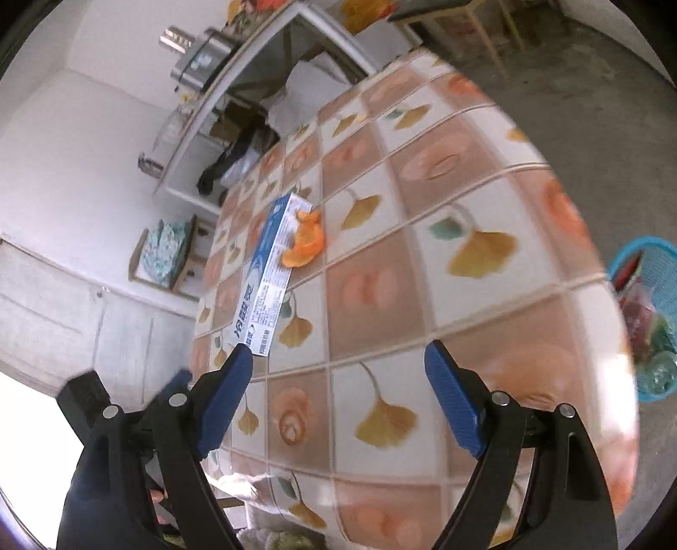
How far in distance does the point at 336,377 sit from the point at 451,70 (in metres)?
0.386

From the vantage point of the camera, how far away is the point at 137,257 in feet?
4.316

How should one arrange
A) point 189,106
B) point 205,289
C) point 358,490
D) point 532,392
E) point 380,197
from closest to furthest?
1. point 532,392
2. point 358,490
3. point 380,197
4. point 205,289
5. point 189,106

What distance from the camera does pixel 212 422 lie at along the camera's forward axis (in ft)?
0.220

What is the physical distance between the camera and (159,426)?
53mm

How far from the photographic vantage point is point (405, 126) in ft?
0.856

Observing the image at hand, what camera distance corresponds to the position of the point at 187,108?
109.6 cm

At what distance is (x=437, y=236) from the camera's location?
189 mm

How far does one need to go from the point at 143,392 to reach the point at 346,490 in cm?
181.2

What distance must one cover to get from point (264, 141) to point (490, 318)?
1.405 meters

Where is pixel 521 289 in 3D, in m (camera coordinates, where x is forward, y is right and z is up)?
(0.131, 0.112, -0.008)

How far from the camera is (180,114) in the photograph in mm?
1014

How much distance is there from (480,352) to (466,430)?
85 mm

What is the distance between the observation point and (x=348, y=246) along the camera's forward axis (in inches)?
10.06

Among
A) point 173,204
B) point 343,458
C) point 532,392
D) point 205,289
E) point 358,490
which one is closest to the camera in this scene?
point 532,392

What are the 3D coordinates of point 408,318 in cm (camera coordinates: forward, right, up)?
(18.3, 5.0, -3.1)

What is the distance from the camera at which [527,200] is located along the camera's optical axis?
0.472 feet

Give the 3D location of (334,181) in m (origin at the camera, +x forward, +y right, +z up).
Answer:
(0.318, -0.005, 0.118)

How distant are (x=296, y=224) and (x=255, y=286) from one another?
3.51 inches

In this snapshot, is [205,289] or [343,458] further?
[205,289]

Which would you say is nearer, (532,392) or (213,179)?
(532,392)

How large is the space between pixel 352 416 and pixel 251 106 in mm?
2288

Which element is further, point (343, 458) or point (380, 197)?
point (380, 197)
